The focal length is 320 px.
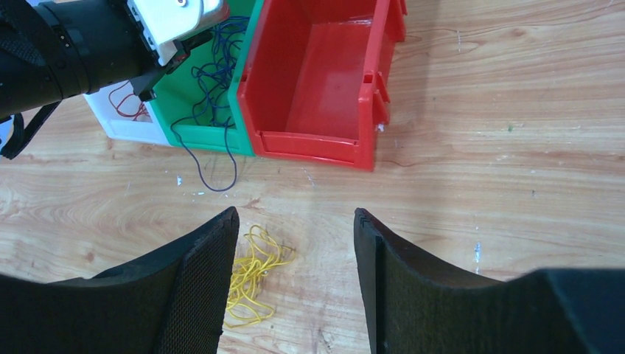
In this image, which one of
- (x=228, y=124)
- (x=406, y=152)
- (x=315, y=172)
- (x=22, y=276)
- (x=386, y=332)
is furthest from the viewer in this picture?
(x=22, y=276)

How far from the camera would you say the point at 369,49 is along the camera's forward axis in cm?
23.7

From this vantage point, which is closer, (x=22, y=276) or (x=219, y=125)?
(x=219, y=125)

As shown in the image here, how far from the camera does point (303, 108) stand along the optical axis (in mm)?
339

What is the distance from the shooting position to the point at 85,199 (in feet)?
1.51

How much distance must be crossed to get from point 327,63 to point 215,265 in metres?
0.28

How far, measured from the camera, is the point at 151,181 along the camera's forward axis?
41.3cm

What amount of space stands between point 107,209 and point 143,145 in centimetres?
10.2

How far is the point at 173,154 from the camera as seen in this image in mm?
409

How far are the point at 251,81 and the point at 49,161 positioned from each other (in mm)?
464

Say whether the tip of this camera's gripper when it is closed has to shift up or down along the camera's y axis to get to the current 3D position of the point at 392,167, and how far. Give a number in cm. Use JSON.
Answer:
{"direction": "up", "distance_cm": 2.7}

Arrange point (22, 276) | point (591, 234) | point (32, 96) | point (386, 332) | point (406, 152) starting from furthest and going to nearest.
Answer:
point (22, 276) → point (406, 152) → point (591, 234) → point (32, 96) → point (386, 332)

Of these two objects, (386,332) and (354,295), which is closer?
(386,332)

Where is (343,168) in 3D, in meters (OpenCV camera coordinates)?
(0.033, -0.006, 0.307)

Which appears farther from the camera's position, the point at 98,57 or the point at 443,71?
the point at 443,71

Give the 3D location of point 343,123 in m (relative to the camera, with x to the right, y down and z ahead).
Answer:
(0.034, -0.051, 0.317)

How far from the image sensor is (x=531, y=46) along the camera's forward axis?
265mm

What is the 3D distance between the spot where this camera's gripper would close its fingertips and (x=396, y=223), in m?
0.15

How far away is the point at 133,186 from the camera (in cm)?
42.4

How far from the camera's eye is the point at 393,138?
29.4cm

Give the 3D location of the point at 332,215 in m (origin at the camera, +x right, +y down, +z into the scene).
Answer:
(0.022, 0.038, 0.300)

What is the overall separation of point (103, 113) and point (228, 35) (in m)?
0.19

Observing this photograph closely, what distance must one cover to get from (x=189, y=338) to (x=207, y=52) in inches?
14.48

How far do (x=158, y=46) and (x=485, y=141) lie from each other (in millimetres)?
256

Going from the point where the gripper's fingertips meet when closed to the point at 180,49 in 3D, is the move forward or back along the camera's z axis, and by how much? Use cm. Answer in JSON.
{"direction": "forward", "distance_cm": 6.8}

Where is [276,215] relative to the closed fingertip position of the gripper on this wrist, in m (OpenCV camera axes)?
(-0.027, 0.022, 0.175)

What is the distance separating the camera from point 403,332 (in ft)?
0.23
